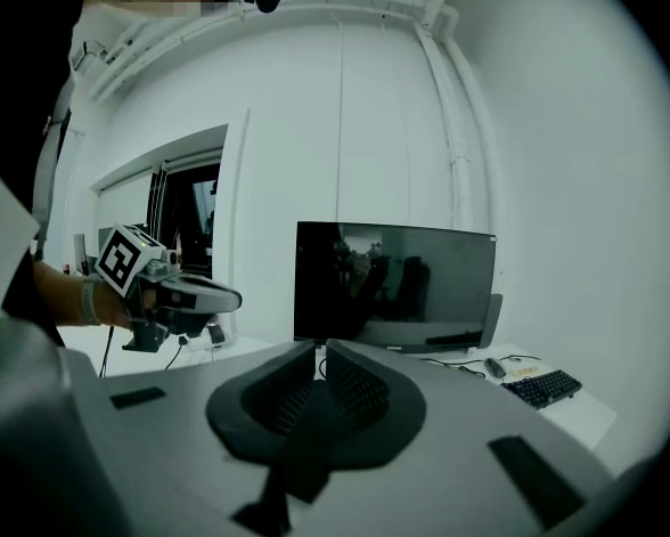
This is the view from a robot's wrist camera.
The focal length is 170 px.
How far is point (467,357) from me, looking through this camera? 56.0 cm.
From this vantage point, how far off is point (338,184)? 66.8 cm.
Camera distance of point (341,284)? 48.6 cm.
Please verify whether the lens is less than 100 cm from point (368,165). Yes.
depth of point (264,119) 63.2 cm.
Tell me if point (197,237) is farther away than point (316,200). Yes.
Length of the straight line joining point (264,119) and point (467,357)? 139.4 cm.
